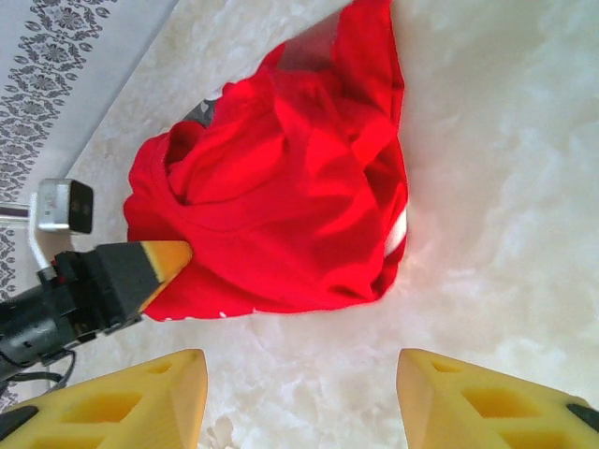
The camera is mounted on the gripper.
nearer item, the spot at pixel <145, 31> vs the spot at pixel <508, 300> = spot at pixel <508, 300>
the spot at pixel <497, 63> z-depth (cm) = 17
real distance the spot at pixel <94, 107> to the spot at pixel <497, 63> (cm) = 57
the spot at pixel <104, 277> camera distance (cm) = 27
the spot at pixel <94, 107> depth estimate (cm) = 56
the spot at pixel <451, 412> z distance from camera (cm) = 6
